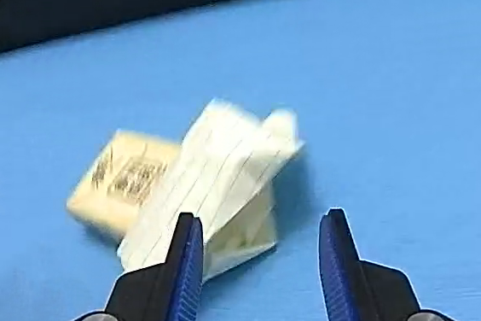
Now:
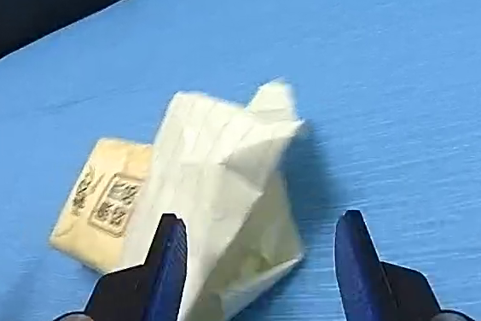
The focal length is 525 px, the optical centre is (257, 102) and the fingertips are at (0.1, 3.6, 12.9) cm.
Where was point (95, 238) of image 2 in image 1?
[112, 205]
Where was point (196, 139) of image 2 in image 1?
[220, 144]
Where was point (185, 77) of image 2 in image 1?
[196, 94]
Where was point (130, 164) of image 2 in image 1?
[148, 150]
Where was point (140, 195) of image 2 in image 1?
[158, 175]
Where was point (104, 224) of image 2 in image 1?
[121, 195]
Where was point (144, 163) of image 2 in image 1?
[164, 152]
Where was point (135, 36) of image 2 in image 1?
[150, 56]
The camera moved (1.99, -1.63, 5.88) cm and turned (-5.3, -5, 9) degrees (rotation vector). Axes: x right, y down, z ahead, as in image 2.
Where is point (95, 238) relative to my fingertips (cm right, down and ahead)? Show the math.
Match in image 1: (112, 205)
Lens distortion: significant, but it mostly cancels in the depth
With the camera's turn undone = (112, 205) rotated by (5.3, 5, -9) degrees = (175, 171)
Shift in x = 175 − 95 = 80 px
Pixels from centre = 175 − 257 = -82 px
Depth = (focal length × move right − pixels from centre × move ahead) ÷ shift = (525 × 1.99 − (-82) × 5.88) ÷ 80 = (1044.75 − (-482.16)) ÷ 80 = 1526.91 ÷ 80 = 19.1 cm
Right of the camera ≈ -6.2 cm
Down from the camera ≈ 5.2 cm
Offset = (right, down, depth) − fingertips = (-6.2, 5.2, 19.1) − (0.1, 3.6, 12.9) = (-6.3, 1.6, 6.2) cm
Between the fingers? no
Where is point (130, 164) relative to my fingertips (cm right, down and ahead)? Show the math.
Match in image 1: (148, 150)
Lens distortion: small
With the camera's turn undone = (148, 150) rotated by (5.3, 5, -9) degrees = (200, 114)
Shift in x = 200 − 130 = 70 px
Pixels from centre = 200 − 257 = -57 px
Depth = (focal length × move right − pixels from centre × move ahead) ÷ shift = (525 × 1.99 − (-57) × 5.88) ÷ 70 = (1044.75 − (-335.16)) ÷ 70 = 1379.91 ÷ 70 = 19.7 cm
Right of the camera ≈ -4.9 cm
Down from the camera ≈ 2.4 cm
Offset = (right, down, depth) − fingertips = (-4.9, 2.4, 19.7) − (0.1, 3.6, 12.9) = (-5.0, -1.2, 6.8) cm
Between the fingers? no
